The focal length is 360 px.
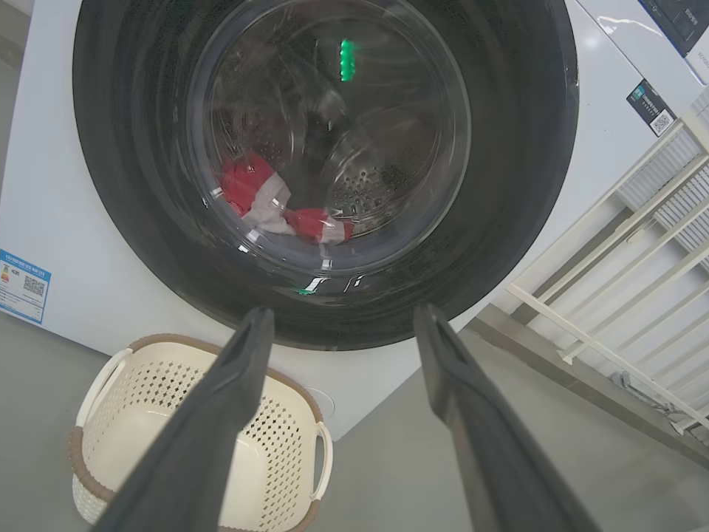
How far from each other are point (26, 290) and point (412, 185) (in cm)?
54.9

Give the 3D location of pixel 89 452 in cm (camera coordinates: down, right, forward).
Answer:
(23.3, -33.1, 41.7)

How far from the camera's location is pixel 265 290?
1.469ft

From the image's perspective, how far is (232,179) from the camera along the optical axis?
0.472 meters

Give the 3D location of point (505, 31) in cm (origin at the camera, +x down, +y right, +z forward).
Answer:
(-20.4, 13.1, 32.1)

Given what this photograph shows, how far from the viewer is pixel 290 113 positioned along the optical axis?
0.470 m

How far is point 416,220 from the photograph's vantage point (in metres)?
0.466

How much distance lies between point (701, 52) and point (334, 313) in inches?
19.12

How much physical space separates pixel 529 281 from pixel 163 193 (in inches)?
64.15

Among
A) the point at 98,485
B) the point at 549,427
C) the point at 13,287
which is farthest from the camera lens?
the point at 549,427

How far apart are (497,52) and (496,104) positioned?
0.045 meters

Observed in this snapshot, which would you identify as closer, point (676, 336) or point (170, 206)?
point (170, 206)

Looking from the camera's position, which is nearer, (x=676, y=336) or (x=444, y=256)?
(x=444, y=256)

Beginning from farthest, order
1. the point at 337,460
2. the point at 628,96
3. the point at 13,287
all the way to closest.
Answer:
the point at 337,460 → the point at 13,287 → the point at 628,96

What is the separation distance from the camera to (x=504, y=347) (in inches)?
65.05

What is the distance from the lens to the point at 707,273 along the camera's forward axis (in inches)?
59.47

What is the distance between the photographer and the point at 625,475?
143.6 centimetres

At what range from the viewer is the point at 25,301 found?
18.94 inches

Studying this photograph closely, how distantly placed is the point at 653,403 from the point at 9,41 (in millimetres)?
3063

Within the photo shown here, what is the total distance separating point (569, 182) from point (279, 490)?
0.567 m

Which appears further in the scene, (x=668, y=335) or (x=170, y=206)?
(x=668, y=335)

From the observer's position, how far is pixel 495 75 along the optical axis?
0.345 meters

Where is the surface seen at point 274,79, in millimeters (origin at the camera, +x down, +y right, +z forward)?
(-224, -97, 437)
